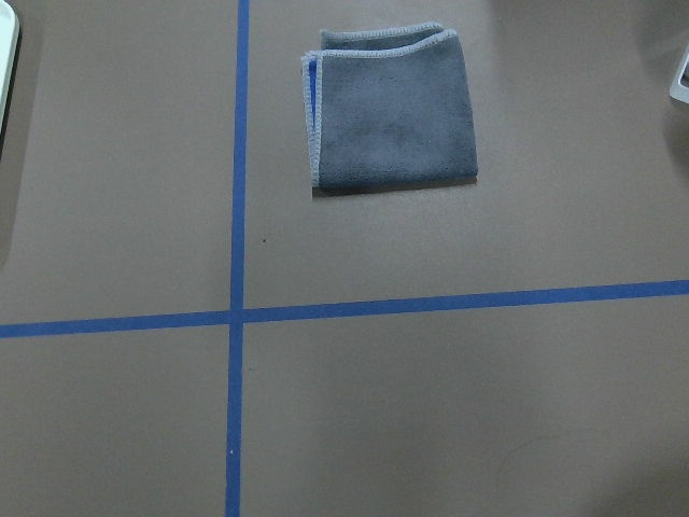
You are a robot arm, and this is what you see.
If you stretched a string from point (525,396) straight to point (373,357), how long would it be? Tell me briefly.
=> A straight line from point (525,396) to point (373,357) would be 104 millimeters long.
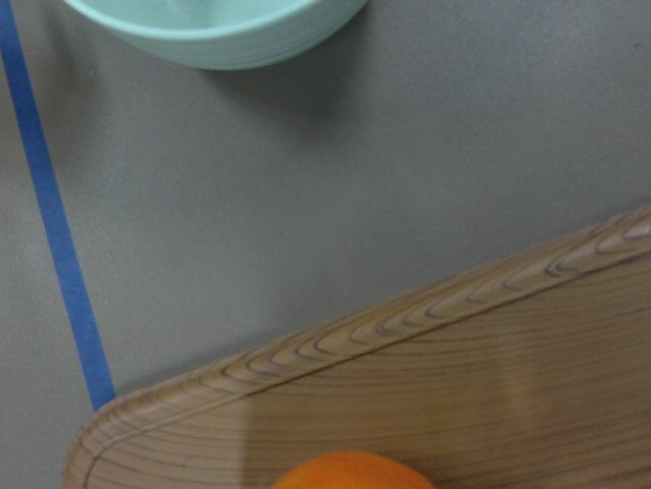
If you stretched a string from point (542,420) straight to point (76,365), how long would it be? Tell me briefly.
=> A straight line from point (542,420) to point (76,365) would be 170 millimeters long.
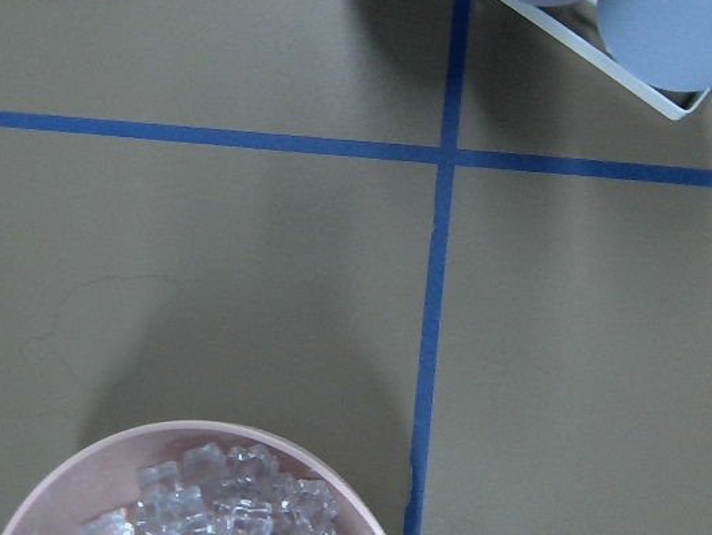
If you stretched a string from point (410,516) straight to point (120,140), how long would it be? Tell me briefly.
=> A straight line from point (410,516) to point (120,140) would be 286 millimeters long.
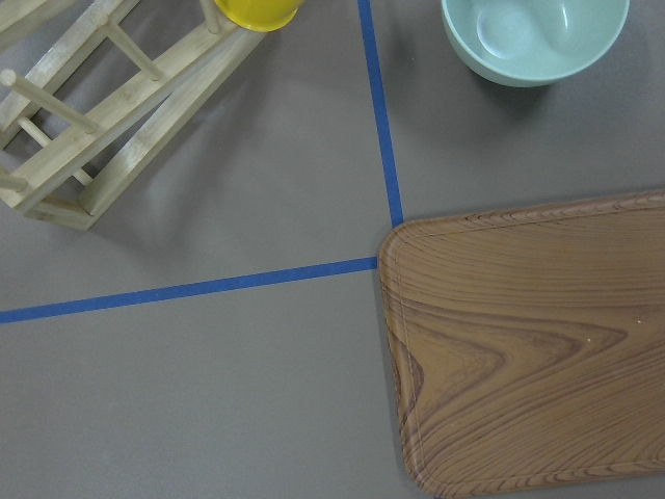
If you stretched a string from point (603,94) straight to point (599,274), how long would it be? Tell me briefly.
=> A straight line from point (603,94) to point (599,274) would be 149 millimeters long.
